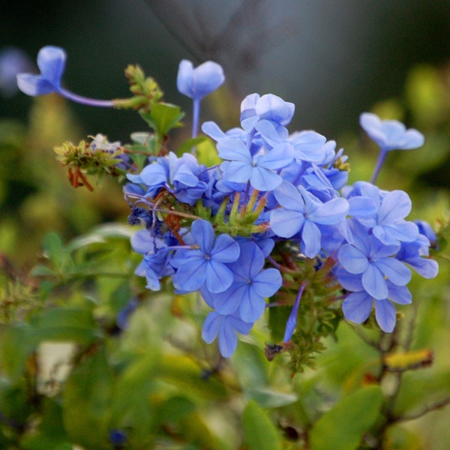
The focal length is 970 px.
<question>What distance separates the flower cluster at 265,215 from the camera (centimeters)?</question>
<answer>32.8 centimeters or so.</answer>
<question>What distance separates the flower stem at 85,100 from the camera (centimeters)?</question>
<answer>37.7 centimeters or so.</answer>
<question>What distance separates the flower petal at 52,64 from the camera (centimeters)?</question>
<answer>37.3 centimeters or so.</answer>
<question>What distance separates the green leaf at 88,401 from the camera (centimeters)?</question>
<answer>39.2 centimeters or so.</answer>
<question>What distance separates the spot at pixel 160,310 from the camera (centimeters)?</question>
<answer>48.4 centimeters or so.</answer>
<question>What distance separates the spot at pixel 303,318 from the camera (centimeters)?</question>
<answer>34.6 centimeters or so.</answer>
